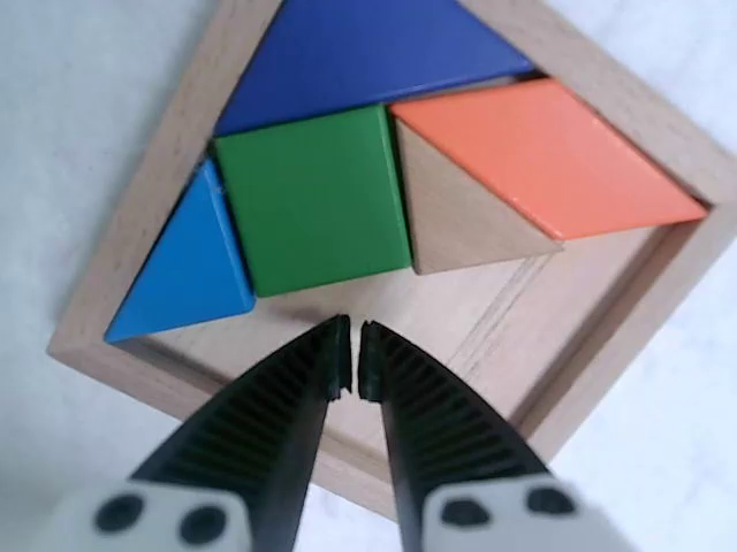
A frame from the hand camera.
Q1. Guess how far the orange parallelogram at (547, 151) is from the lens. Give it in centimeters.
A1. I'd say 11.5 centimeters.

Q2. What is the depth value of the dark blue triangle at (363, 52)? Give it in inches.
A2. 4.3 inches.

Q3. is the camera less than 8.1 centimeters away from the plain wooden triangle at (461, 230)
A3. No.

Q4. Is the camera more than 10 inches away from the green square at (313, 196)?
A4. No.

